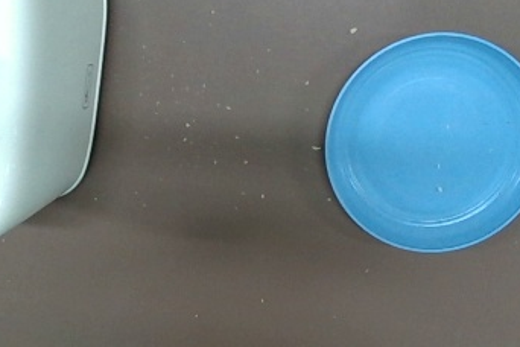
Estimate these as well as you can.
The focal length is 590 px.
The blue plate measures 0.20 m across.
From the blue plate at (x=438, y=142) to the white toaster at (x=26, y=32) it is 0.35 m.
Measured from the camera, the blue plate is 0.54 m away.
